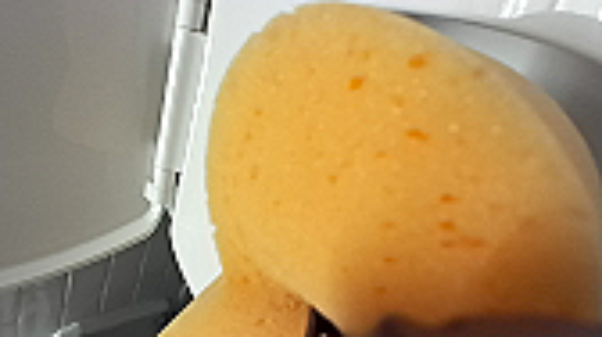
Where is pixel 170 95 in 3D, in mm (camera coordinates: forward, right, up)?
(290, -114, 71)

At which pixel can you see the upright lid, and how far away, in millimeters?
(80,134), 282 millimeters

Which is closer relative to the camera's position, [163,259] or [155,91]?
[155,91]

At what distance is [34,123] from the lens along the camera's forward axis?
0.855ft

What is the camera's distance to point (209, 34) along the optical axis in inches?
10.58

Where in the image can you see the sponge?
(385, 181)

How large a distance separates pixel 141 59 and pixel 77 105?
6.9cm

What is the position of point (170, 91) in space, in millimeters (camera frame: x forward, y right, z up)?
(290, -113, 74)

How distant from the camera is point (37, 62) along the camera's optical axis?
248 mm

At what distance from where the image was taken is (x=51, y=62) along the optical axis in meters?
0.253

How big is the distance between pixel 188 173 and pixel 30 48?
15.6 centimetres

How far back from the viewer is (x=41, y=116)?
0.858 ft

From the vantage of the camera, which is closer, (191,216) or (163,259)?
(191,216)

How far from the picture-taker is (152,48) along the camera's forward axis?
0.283 m

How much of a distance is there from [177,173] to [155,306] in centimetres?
74.2

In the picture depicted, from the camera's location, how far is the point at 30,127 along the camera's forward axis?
26.0 centimetres

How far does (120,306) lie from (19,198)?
665 millimetres

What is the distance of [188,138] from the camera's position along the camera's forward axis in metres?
0.302
